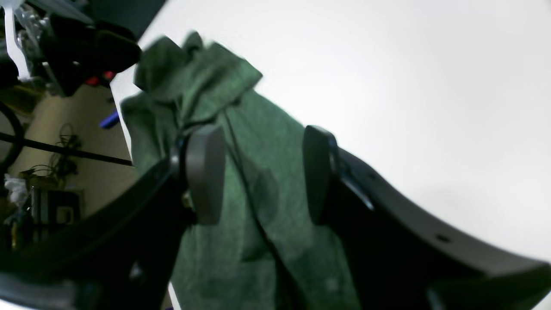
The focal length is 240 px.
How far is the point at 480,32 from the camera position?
155mm

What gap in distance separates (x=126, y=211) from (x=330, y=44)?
0.678 ft

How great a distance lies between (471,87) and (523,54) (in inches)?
1.26

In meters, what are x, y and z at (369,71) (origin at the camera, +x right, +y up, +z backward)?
(0.077, 0.067, -0.187)

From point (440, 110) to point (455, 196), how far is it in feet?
0.187

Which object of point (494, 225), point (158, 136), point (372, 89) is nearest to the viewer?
point (494, 225)

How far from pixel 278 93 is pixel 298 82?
0.071 feet

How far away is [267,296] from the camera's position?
184 mm

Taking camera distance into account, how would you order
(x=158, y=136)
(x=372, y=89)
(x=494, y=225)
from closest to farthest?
(x=494, y=225), (x=372, y=89), (x=158, y=136)

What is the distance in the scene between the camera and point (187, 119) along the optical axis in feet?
0.926

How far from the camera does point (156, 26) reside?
0.378 metres

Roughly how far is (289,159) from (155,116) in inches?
8.43

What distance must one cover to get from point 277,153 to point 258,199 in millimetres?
44

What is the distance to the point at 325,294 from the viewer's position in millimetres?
167

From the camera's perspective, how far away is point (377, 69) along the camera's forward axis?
0.184 metres

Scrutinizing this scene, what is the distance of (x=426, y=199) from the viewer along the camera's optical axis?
0.150 m

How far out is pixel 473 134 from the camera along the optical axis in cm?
14.5

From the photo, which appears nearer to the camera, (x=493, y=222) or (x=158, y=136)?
(x=493, y=222)

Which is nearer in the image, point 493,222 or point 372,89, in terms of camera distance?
point 493,222

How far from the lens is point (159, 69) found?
30.4 cm

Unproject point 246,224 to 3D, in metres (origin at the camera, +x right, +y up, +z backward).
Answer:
(-0.023, -0.059, -0.202)

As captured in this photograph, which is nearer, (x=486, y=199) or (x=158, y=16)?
(x=486, y=199)

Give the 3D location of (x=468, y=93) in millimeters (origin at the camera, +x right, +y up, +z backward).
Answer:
(126, 40, -151)
